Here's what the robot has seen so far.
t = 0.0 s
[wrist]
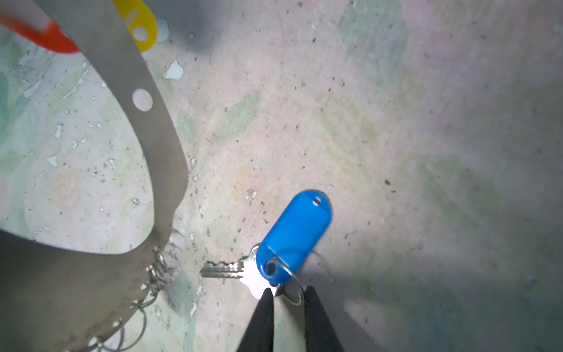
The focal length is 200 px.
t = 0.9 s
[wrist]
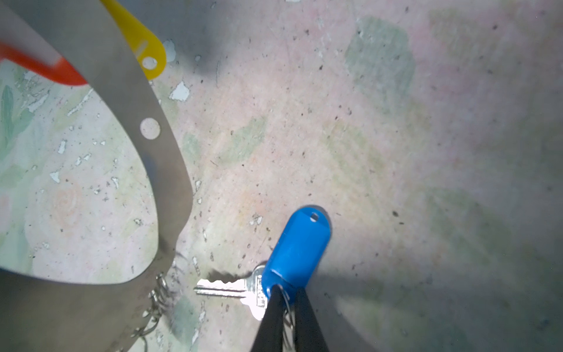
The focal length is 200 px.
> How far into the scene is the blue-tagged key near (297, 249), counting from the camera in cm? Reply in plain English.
9.6cm from the camera.
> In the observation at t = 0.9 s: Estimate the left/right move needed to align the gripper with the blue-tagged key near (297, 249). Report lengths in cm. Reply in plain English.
My estimate is 0.6cm to the right.
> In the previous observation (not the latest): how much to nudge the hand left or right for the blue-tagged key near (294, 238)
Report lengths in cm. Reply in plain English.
It comes to 0.5cm to the right.
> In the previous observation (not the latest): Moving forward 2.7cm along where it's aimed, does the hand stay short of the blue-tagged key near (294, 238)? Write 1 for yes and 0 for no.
0
